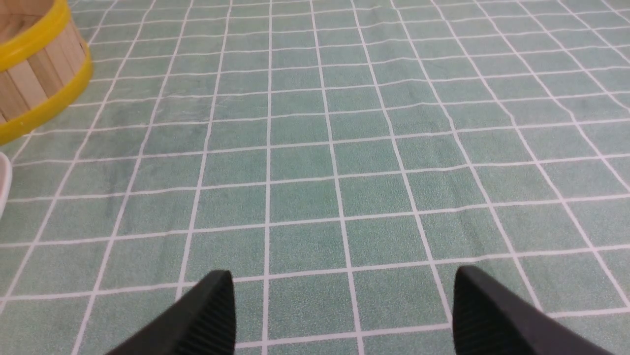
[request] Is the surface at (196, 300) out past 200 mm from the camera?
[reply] no
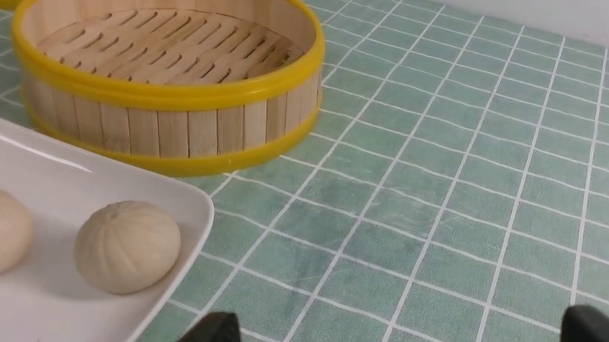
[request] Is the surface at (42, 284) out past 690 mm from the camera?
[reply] no
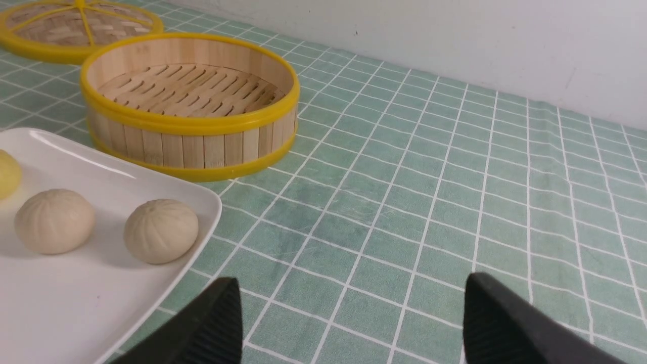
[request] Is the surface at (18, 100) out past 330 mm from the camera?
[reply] yes
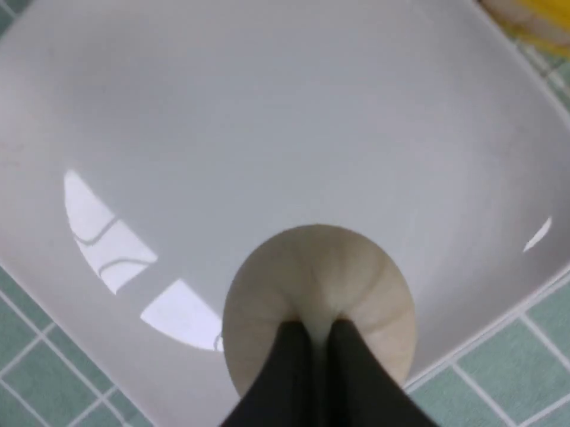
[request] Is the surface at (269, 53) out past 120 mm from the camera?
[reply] yes
